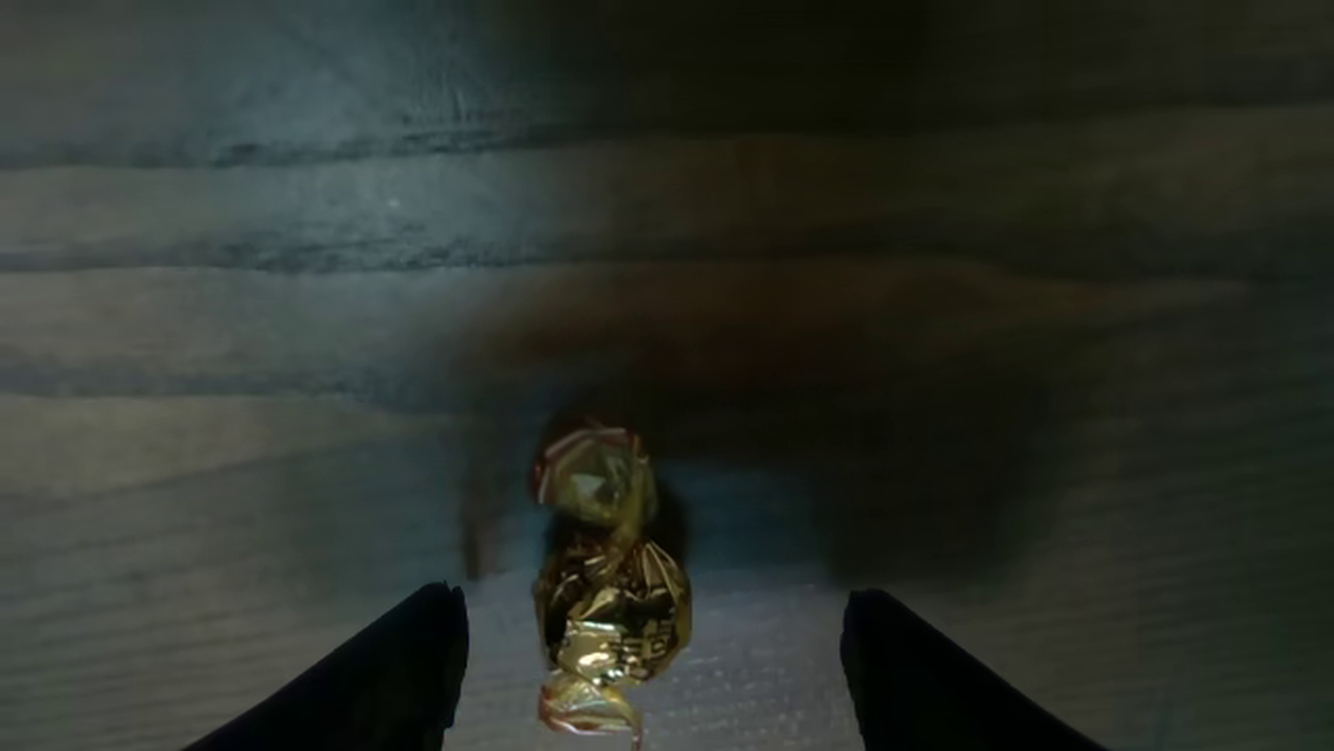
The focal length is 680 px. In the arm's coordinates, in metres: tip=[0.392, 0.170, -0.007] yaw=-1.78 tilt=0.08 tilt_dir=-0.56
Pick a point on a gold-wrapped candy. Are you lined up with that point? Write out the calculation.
Gold-wrapped candy: at (605, 568)
Spot straight below the gripper: (665, 591)
Offset right in the image ≈ -0.009 m
Offset up in the image ≈ 0.008 m
Image right, in the arm's axes = (cos(yaw), sin(yaw)) = (cos(-1.78), sin(-1.78)) = (-0.208, -0.978)
Image up, in the arm's axes = (-sin(yaw), cos(yaw)) = (0.978, -0.208)
Move = offset right * image right + offset up * image up = -0.009 * (-0.208, -0.978) + 0.008 * (0.978, -0.208) = (0.010, 0.007) m
Goal = tip + move = (0.392, 0.170) + (0.010, 0.007) = (0.402, 0.177) m
Distance to move = sqrt(0.010^2 + 0.007^2) = 0.012 m
Lined up (within 0.02 m)? 0.012 < 0.02, so yes
